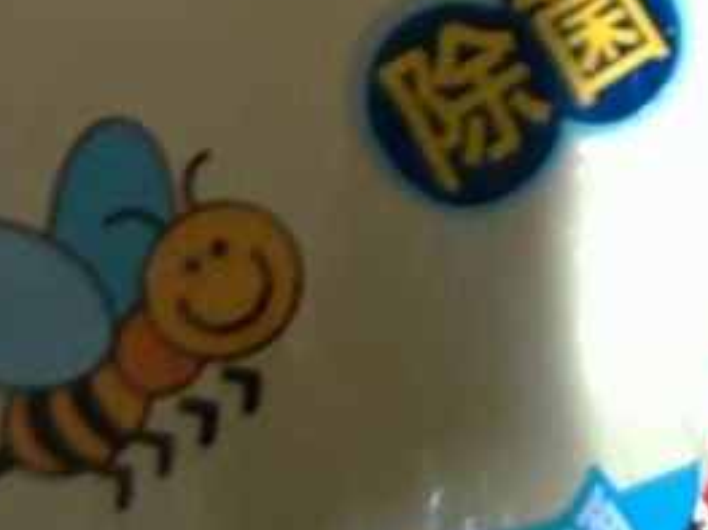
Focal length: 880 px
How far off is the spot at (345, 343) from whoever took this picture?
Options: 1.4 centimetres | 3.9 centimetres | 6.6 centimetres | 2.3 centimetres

6.6 centimetres

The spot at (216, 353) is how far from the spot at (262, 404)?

0.5 centimetres

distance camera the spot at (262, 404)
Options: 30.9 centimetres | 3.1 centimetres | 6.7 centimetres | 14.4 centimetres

6.7 centimetres

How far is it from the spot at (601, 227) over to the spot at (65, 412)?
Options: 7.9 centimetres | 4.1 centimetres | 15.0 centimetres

4.1 centimetres

